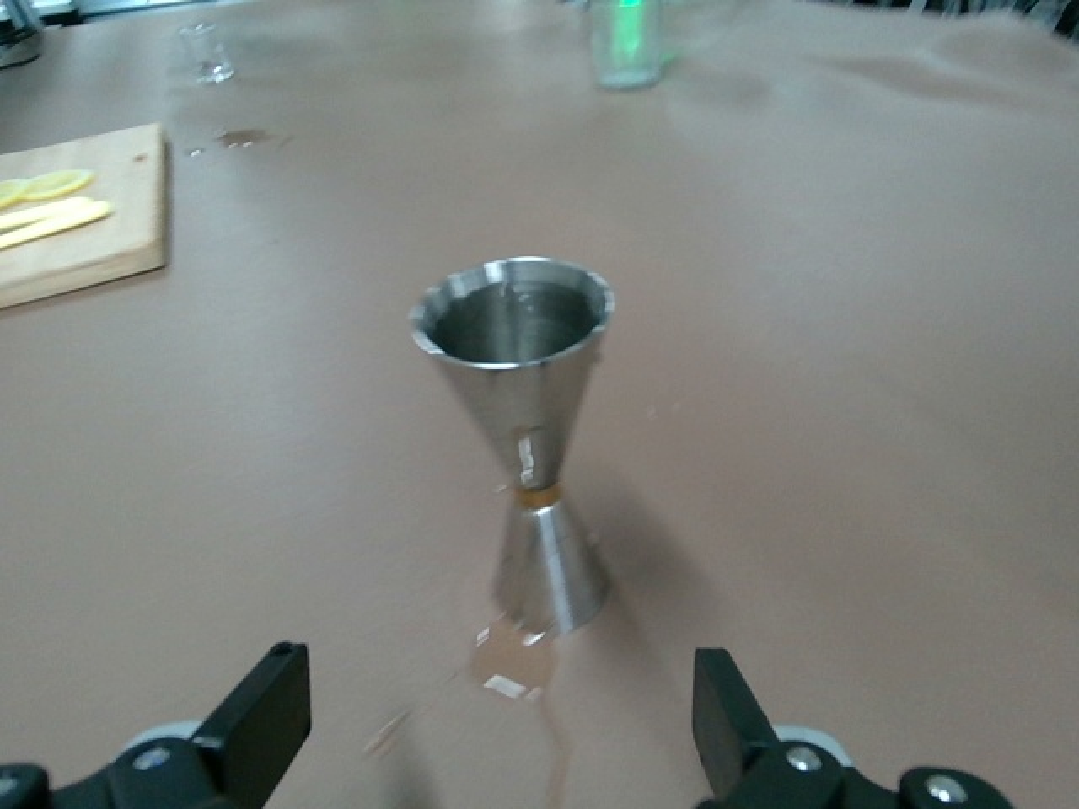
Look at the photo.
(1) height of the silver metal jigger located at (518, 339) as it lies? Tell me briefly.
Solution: I'd say 11.0 cm.
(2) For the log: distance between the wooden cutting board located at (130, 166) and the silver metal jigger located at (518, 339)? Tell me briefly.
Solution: Best guess: 57.3 cm.
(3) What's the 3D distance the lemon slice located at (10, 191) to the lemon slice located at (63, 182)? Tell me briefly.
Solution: I'd say 3.9 cm.
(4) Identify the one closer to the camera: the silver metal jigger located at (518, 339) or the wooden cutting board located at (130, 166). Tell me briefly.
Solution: the silver metal jigger
